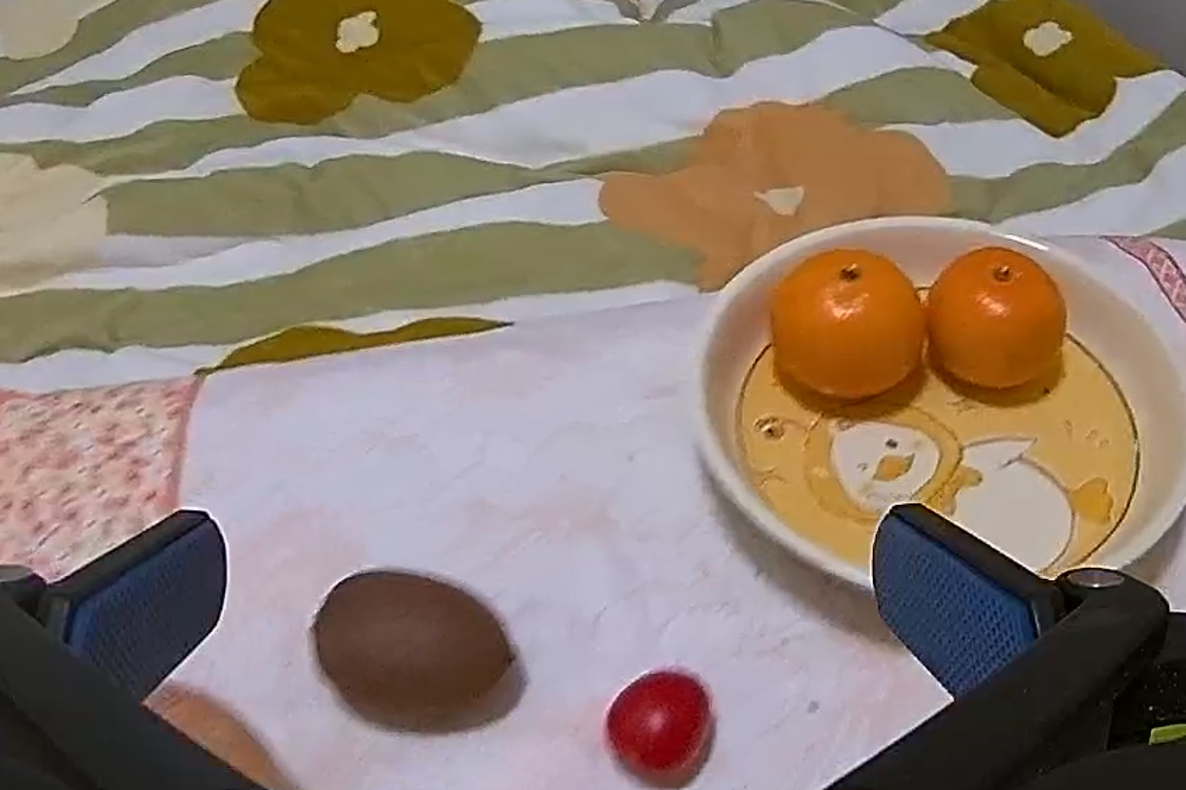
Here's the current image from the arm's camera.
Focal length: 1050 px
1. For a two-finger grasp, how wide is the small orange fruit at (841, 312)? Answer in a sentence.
The true width of the small orange fruit at (841, 312) is 5.8 centimetres.
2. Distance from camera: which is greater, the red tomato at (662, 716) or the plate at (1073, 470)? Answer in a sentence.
Depth comparison of the red tomato at (662, 716) and the plate at (1073, 470): the farther is the plate.
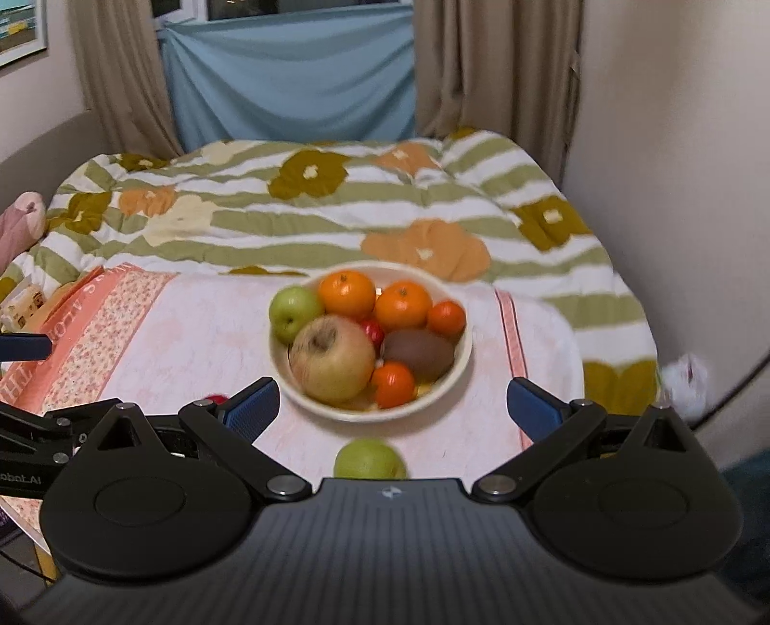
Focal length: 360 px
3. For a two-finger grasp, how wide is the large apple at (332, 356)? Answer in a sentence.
The true width of the large apple at (332, 356) is 6.7 centimetres.
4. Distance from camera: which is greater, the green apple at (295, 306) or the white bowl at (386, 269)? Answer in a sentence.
Depth comparison of the green apple at (295, 306) and the white bowl at (386, 269): the farther is the white bowl.
